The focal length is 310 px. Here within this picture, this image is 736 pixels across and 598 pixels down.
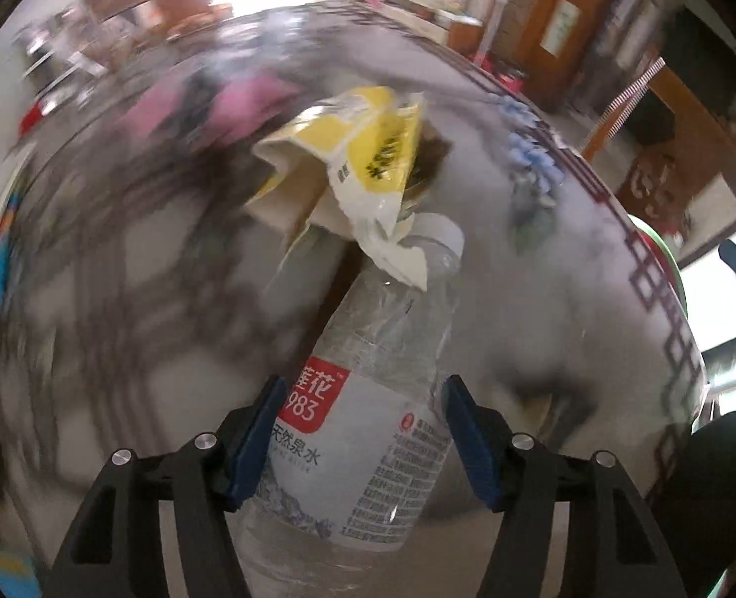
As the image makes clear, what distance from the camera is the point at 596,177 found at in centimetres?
26.1

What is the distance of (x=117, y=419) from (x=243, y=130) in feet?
0.762

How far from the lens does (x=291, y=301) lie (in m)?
0.169

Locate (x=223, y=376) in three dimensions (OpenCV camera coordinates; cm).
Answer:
(-7.8, 4.1, 14.8)

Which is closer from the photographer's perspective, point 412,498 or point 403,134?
point 412,498

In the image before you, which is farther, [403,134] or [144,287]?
[144,287]

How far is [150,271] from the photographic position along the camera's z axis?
165 millimetres

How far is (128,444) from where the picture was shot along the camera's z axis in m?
0.123

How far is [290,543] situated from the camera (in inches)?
2.64

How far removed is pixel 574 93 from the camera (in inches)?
61.85

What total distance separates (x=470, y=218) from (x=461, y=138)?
98 mm

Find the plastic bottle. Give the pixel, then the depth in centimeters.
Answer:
[364, 418], 8.9 centimeters

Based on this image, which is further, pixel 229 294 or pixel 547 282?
pixel 547 282

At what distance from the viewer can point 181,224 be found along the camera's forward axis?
0.591ft

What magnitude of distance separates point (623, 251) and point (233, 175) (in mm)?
357

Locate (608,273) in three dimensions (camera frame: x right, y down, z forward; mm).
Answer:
(213, -24, 209)

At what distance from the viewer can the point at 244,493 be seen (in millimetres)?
63

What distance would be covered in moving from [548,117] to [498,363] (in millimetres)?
2434
